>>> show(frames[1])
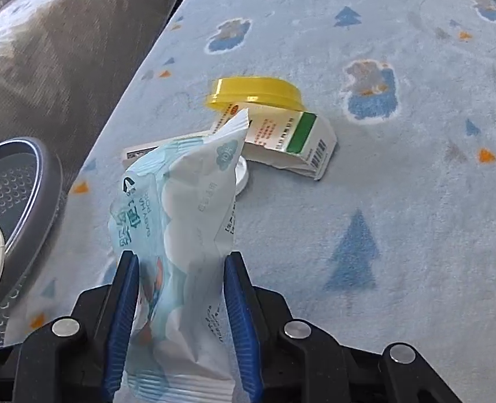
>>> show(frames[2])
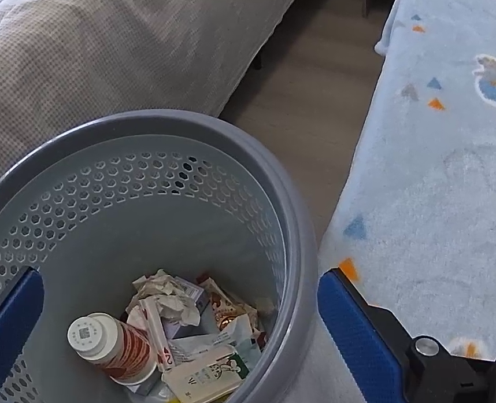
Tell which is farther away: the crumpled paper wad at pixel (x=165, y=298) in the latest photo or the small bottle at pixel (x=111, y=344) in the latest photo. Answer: the crumpled paper wad
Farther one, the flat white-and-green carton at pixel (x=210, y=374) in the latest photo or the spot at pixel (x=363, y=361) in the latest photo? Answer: the flat white-and-green carton at pixel (x=210, y=374) in the latest photo
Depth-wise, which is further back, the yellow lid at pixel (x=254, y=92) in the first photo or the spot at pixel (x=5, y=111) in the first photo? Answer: the spot at pixel (x=5, y=111) in the first photo
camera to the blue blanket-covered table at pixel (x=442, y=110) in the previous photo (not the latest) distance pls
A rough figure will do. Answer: 25 cm
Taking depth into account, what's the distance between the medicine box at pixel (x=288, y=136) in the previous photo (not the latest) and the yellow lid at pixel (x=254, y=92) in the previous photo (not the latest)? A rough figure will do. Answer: 4 cm
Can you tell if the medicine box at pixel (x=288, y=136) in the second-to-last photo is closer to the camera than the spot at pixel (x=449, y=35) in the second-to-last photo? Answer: yes
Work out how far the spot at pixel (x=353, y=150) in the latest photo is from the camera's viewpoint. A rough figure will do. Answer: 82 cm
